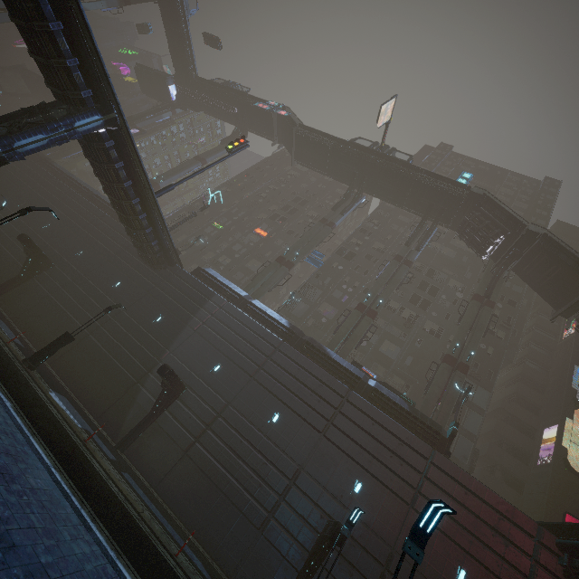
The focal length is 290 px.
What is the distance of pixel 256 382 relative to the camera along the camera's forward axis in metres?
20.5

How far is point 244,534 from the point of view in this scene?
15461mm

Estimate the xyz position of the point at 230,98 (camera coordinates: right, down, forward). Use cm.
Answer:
(-990, -3195, 4834)

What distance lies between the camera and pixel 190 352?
21.7 metres

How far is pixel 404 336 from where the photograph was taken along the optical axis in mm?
35688

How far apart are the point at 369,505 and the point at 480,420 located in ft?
61.9

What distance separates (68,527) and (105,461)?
7.34 m

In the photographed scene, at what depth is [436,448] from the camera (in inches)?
730

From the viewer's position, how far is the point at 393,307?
126 ft

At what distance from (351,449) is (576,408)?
2848cm

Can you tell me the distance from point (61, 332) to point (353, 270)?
33.5m

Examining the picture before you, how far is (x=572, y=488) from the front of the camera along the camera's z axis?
25719 millimetres

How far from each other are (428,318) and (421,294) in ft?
12.7

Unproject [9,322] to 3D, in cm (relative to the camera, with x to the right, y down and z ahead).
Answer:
(-2084, 246, 2155)

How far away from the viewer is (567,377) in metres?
31.9

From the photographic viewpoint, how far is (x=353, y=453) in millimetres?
17750

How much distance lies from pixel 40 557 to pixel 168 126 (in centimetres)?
7981

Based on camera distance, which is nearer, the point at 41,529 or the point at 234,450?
the point at 41,529

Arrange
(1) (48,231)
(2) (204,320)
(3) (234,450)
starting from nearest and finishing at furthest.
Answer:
(3) (234,450) → (2) (204,320) → (1) (48,231)

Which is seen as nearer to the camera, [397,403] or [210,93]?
[397,403]

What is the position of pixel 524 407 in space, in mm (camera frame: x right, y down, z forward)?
(27065, 13611, 33375)

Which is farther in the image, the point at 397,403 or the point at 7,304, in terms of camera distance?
the point at 7,304

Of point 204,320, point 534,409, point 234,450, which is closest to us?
point 234,450
